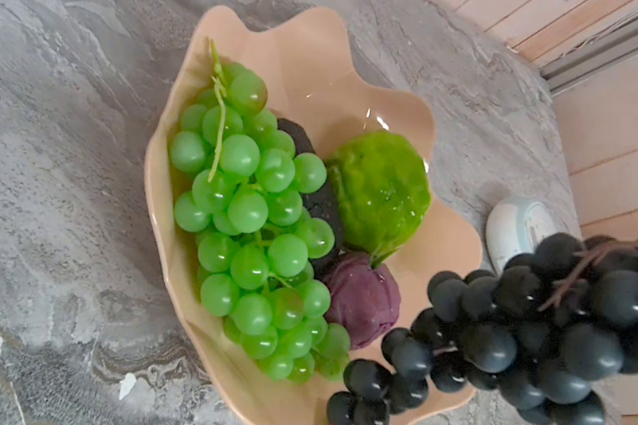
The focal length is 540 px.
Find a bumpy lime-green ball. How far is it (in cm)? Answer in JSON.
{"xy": [380, 180], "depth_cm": 29.9}
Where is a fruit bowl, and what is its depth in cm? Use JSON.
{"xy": [300, 53], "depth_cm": 32.1}
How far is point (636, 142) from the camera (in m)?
0.686
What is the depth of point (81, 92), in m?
0.285
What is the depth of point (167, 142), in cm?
24.9
